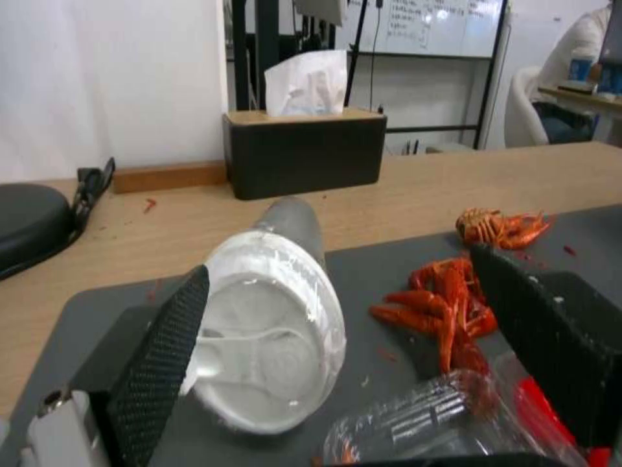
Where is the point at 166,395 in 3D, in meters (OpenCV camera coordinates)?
(-0.041, 0.034, 0.090)

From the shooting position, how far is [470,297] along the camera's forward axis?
9.72 inches

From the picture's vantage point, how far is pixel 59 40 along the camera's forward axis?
40.6 cm

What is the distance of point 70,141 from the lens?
44.7cm

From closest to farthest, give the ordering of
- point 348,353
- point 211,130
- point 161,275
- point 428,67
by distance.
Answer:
point 348,353 → point 161,275 → point 211,130 → point 428,67

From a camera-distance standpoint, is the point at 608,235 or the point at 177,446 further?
the point at 608,235

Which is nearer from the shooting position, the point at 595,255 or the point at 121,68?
the point at 595,255

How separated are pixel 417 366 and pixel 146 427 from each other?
19.4cm

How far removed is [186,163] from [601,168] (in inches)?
29.59

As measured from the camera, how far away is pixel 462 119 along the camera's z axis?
3162mm

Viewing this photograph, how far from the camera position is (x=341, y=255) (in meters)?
0.344

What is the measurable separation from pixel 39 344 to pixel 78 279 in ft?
0.226

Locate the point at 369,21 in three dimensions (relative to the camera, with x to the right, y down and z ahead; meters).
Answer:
(0.429, -1.192, 2.296)

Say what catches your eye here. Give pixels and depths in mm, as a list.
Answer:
- mat (363, 272): 319 mm
- tissue box (304, 152): 443 mm

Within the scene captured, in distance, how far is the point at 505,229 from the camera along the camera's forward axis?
357 mm

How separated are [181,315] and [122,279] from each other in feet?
0.796

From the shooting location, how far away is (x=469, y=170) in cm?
56.4

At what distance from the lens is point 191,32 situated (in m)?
0.409
